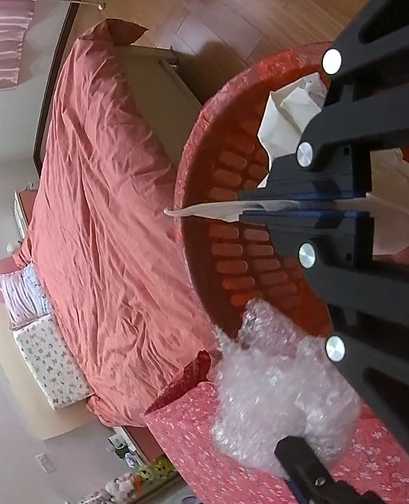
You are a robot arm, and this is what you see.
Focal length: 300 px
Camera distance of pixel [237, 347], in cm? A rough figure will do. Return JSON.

{"value_cm": 16}

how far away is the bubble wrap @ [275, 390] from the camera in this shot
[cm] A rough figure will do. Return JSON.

{"value_cm": 14}

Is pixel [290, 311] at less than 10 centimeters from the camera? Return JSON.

{"value": false}

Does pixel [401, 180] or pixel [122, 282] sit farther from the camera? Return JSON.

{"value": "pixel [122, 282]"}

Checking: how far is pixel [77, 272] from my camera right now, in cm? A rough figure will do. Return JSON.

{"value_cm": 134}

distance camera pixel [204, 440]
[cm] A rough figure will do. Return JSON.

{"value_cm": 37}

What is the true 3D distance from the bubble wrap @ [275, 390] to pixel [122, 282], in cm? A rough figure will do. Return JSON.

{"value_cm": 89}

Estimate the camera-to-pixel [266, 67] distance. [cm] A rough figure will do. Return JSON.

{"value_cm": 17}

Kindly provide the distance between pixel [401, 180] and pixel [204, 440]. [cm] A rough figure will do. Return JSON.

{"value_cm": 41}

